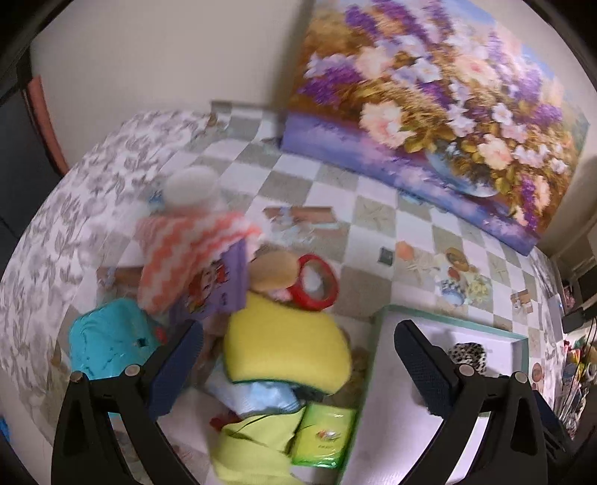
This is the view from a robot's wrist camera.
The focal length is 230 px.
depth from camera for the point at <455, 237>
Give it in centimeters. 31.9 centimeters
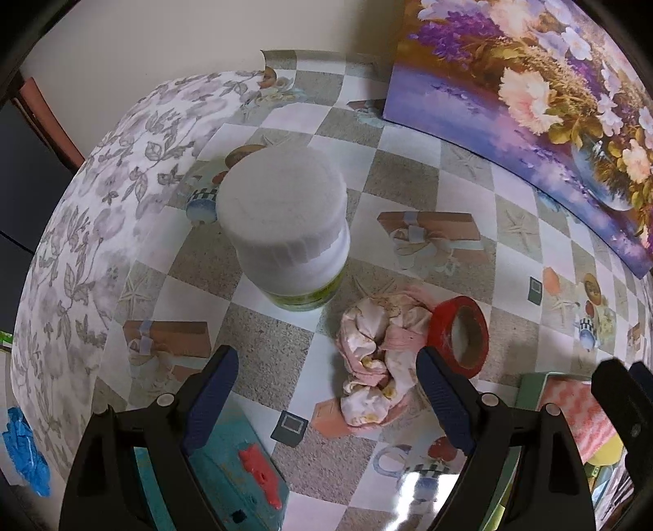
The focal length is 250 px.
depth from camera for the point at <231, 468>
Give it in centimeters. 8.6 centimeters
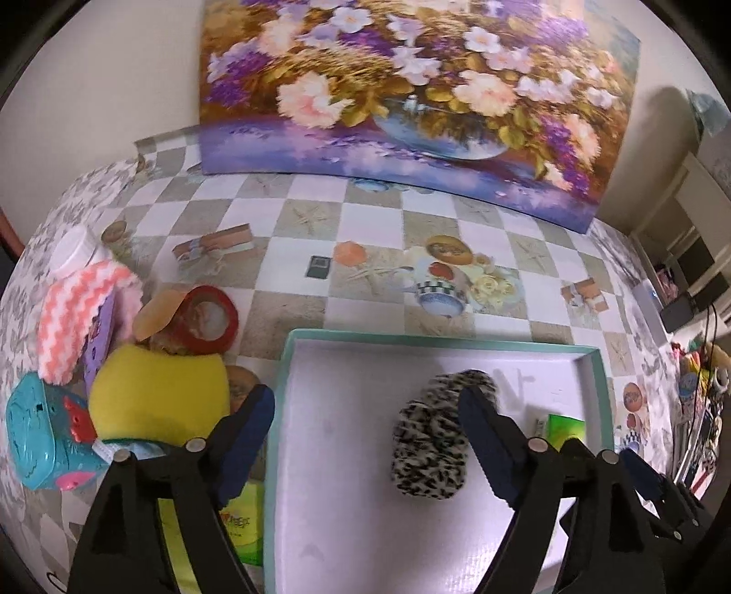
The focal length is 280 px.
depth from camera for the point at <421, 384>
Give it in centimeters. 21.0 centimeters
